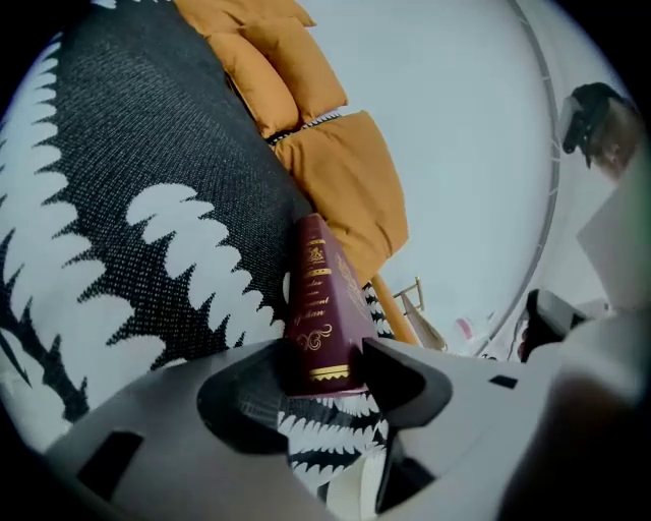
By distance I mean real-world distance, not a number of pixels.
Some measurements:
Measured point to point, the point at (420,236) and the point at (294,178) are 75.9 cm apart.
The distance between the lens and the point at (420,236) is 78.5 cm.
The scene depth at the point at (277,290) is 13.1 cm.
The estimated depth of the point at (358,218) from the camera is 43.8 cm.
